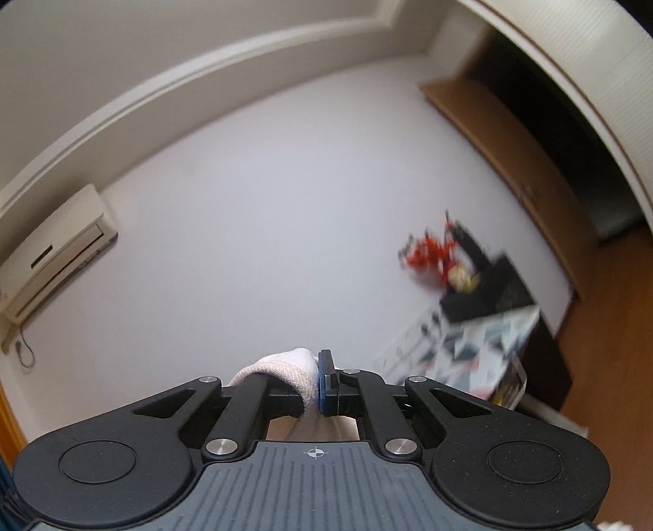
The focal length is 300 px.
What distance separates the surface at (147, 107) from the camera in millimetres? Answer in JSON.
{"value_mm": 1101}
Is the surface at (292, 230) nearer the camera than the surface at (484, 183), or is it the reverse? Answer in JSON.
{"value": "surface at (292, 230)"}
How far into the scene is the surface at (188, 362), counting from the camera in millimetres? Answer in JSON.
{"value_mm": 1177}
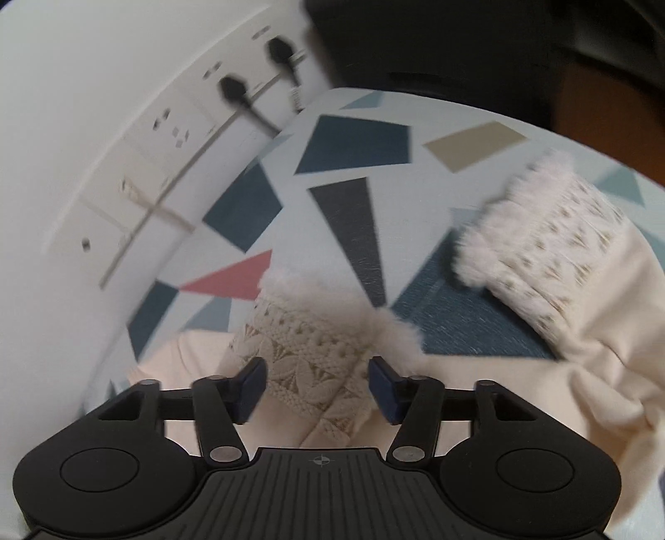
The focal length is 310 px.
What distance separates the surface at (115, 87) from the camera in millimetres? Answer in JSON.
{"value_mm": 226}
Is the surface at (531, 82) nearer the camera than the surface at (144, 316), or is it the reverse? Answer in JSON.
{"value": "surface at (531, 82)"}
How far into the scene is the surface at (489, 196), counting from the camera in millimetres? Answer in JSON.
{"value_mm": 195}
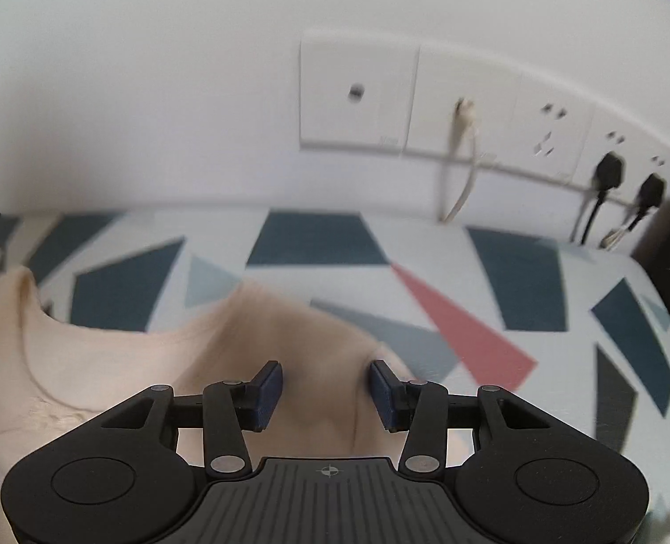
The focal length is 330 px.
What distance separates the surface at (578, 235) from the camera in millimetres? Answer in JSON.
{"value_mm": 277}
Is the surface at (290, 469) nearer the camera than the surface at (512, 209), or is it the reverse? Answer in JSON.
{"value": "surface at (290, 469)"}
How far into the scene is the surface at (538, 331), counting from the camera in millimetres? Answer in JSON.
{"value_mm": 182}
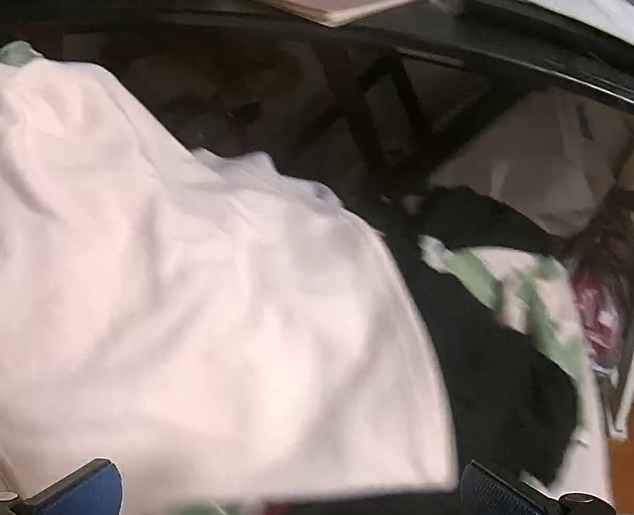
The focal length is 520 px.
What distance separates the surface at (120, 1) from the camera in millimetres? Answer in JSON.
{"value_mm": 486}
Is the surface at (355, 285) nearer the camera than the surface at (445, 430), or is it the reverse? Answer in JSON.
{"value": "surface at (445, 430)"}
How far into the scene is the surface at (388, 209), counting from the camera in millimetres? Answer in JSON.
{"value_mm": 622}
